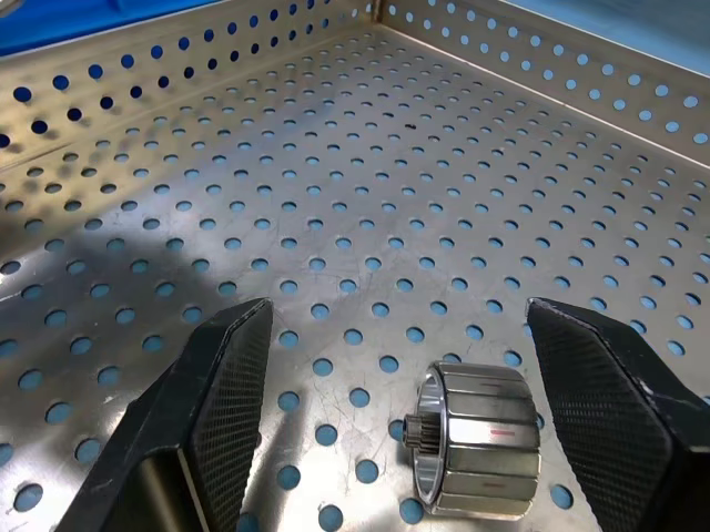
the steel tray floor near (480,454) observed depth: 97 mm
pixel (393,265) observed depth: 171 mm
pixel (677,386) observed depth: 64 mm
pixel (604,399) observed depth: 71 mm
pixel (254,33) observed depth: 244 mm
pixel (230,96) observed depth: 236 mm
